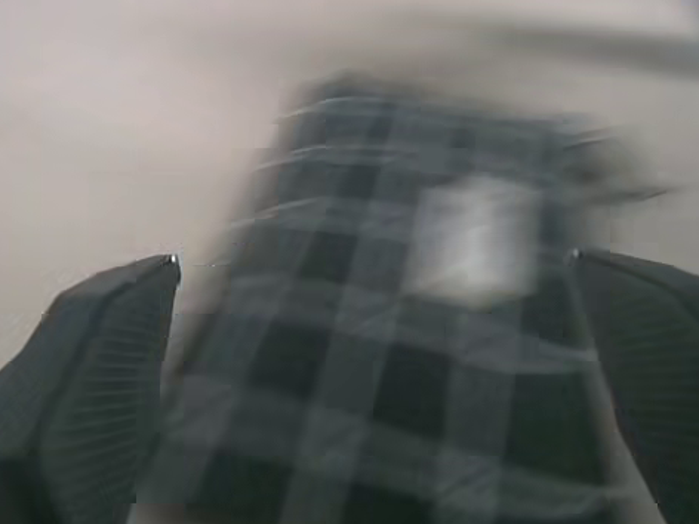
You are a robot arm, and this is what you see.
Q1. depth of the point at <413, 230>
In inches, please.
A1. Roughly 9.1 in.

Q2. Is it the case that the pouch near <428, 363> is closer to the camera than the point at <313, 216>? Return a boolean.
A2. true

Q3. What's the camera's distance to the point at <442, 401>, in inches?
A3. Its depth is about 6.8 in.

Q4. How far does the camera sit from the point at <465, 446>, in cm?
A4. The camera is 16.1 cm from the point at <465, 446>.

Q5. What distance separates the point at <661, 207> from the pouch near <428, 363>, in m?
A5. Roughly 0.135 m in a straight line.

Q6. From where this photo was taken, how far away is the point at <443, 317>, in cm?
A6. I'd estimate 19.7 cm.

